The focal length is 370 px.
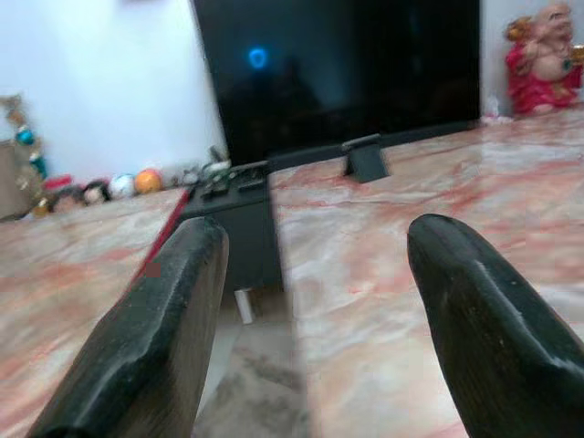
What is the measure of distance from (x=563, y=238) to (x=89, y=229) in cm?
78.3

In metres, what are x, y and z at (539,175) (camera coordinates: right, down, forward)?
(0.371, -0.063, 0.555)

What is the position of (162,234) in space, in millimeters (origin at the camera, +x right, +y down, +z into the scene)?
(-236, 31, 656)

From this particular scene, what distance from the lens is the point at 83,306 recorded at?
0.445 metres

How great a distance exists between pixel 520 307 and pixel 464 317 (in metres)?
0.011

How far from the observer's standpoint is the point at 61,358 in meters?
0.355

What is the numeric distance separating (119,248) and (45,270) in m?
0.113

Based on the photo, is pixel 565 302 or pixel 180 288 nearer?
pixel 180 288

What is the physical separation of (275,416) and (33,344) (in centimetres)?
87.3

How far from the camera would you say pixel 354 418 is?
0.236 metres

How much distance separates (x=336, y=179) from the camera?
2.425 ft

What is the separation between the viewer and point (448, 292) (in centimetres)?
7.8

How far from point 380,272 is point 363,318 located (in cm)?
7.7

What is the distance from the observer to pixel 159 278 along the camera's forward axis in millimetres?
70

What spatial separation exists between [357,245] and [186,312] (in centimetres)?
40.0

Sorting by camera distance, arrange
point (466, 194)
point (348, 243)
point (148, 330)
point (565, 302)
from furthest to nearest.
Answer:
point (466, 194) → point (348, 243) → point (565, 302) → point (148, 330)

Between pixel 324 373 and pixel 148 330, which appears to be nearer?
pixel 148 330

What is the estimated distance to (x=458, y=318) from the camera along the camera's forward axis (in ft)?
0.241

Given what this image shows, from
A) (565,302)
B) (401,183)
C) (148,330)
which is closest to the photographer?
(148,330)

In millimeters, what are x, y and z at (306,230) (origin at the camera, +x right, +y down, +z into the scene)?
(16, 19, 528)

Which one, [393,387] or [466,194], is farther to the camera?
[466,194]

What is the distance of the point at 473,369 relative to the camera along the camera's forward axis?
69 mm

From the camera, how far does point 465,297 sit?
7.0 centimetres
